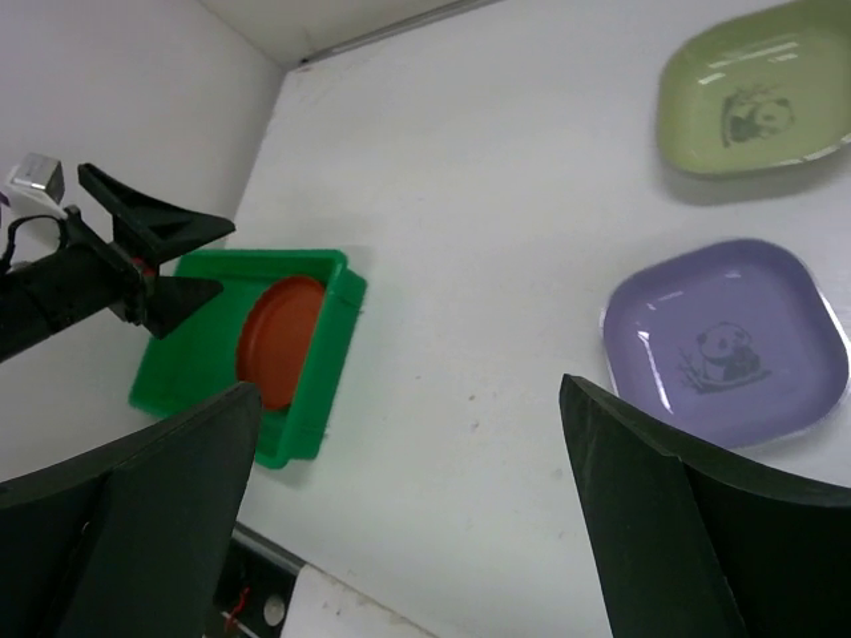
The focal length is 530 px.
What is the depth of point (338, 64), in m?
0.826
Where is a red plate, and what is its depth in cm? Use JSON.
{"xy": [279, 326], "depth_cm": 68.7}
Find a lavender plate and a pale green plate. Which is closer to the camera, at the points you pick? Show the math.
Lavender plate: pixel (725, 339), depth ~ 38.4 cm
Pale green plate: pixel (754, 93), depth ~ 42.6 cm
Depths: 38.4 < 42.6
Answer: lavender plate
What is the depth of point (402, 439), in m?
0.528
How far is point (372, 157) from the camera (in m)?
0.698
